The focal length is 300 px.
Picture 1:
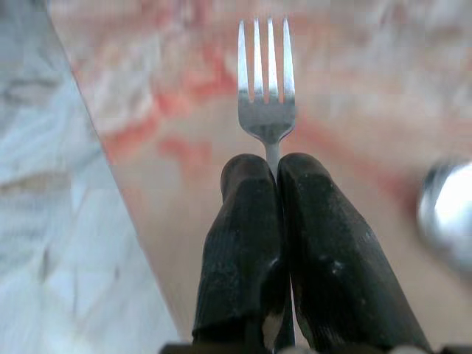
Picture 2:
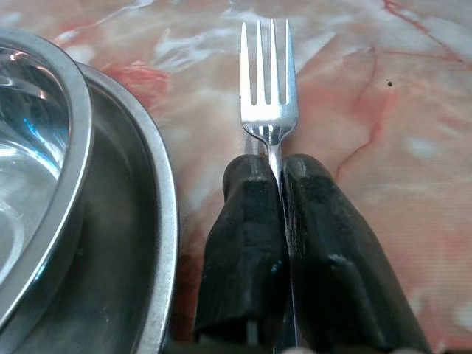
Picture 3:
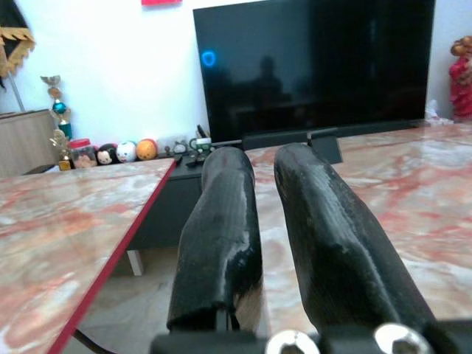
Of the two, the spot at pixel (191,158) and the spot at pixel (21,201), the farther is the spot at pixel (191,158).
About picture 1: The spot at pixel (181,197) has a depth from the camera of six inches.
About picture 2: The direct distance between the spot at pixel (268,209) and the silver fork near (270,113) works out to three inches.
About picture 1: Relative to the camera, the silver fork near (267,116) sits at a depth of five inches.
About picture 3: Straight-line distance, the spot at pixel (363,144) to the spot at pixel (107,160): forty-seven inches.
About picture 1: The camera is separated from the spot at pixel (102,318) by thirty inches.
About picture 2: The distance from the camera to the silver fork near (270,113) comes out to five inches.
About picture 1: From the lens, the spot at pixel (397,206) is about six inches away.
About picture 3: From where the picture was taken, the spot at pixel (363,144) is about thirty-one inches away.
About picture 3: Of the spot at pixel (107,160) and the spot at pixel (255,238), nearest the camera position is the spot at pixel (255,238).
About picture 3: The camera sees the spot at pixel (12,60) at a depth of fifty-six inches.
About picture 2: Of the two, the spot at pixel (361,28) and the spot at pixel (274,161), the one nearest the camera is the spot at pixel (274,161).
